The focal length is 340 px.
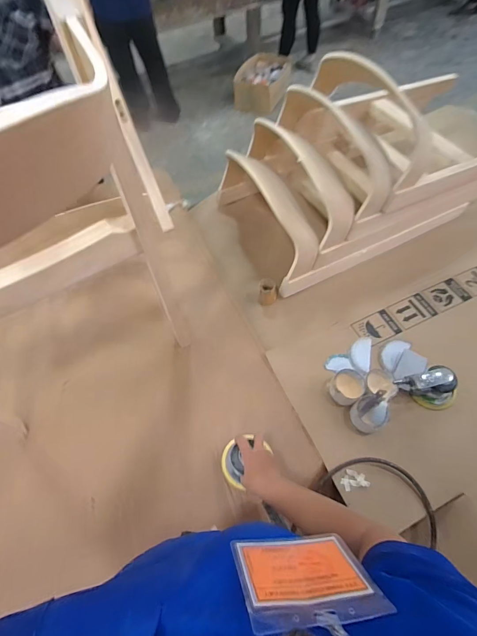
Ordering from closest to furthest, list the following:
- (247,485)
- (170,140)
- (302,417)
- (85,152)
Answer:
(85,152)
(247,485)
(302,417)
(170,140)

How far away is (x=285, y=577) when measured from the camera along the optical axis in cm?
25.9

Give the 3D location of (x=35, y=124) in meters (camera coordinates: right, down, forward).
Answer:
(-0.162, -0.153, 0.270)

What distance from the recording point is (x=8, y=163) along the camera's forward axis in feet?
0.918

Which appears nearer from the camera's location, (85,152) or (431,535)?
(85,152)

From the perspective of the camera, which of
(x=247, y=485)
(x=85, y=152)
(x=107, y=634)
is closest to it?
(x=107, y=634)

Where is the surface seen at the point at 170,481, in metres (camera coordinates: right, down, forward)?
(-0.162, 0.388, 0.809)

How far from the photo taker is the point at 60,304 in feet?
3.393

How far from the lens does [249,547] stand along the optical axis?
28.7cm

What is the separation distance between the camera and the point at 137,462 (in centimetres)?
84.1

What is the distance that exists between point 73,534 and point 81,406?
293mm

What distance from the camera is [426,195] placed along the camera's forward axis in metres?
1.026

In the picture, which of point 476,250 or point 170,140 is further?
point 170,140

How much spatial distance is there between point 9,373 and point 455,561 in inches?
46.29

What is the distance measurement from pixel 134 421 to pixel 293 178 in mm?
998

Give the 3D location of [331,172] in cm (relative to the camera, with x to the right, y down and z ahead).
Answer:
(26.5, -41.4, 96.9)

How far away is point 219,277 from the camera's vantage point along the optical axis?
3.663 ft

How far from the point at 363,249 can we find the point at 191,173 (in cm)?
162.7

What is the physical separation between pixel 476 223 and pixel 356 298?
1.838ft

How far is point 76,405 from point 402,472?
2.709 ft

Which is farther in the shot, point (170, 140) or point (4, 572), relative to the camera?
point (170, 140)

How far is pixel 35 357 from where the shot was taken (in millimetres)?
974

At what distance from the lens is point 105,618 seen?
0.250 m
